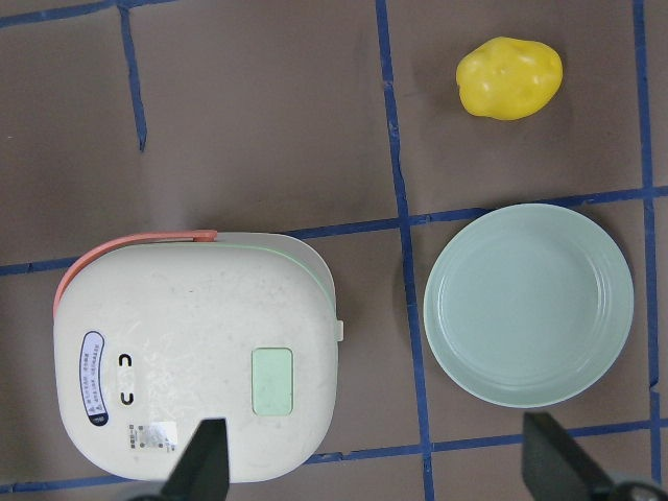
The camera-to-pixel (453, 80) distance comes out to 45.6 cm.
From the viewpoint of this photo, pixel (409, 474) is 50.5 cm away.
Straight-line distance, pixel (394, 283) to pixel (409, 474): 20.5 cm.
